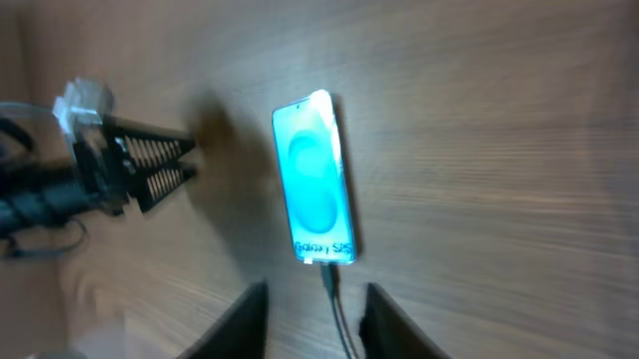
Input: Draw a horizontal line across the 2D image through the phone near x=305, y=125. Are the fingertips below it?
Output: yes
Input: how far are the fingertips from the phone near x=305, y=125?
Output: roughly 8.5 inches
